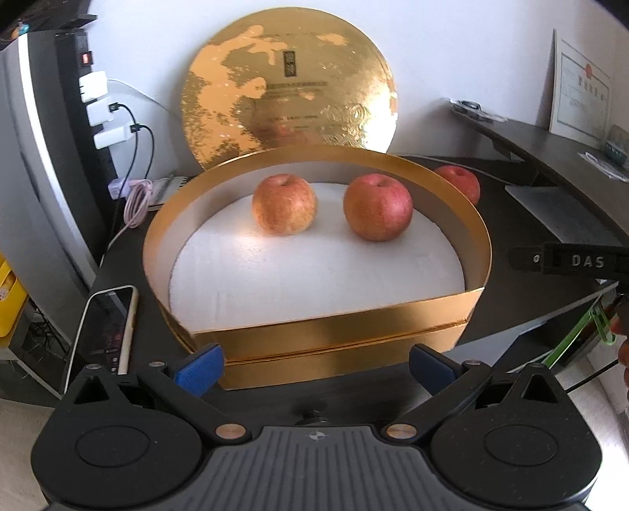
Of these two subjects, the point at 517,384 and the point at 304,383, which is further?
the point at 304,383

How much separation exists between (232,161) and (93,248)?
30.6 cm

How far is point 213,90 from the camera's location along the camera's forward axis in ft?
1.216

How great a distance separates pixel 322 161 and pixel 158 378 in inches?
16.24

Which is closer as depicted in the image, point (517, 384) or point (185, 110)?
point (517, 384)

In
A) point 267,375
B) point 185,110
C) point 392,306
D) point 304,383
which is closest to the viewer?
point 392,306

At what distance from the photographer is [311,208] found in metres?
0.334

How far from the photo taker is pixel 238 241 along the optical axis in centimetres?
35.4

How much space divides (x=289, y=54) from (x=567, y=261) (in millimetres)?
463

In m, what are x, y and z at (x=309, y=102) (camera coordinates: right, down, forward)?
(-0.015, -0.277, 0.407)

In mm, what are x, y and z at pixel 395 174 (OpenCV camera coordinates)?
(112, -149, 402)

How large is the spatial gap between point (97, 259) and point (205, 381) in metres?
0.473

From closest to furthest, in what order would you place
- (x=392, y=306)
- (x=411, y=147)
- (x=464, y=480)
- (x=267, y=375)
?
(x=464, y=480)
(x=392, y=306)
(x=267, y=375)
(x=411, y=147)

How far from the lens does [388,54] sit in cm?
44.0

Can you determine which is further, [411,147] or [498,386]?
[411,147]

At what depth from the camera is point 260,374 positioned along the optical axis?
0.725ft

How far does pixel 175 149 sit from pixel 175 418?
0.583m

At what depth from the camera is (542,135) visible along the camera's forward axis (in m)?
0.483

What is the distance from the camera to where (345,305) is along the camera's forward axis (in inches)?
11.25

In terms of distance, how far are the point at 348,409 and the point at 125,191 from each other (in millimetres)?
502

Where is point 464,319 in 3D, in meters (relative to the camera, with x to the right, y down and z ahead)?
(0.126, 0.038, 0.229)

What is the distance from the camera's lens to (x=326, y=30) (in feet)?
1.162

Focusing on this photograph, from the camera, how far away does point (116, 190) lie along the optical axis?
41.1 cm
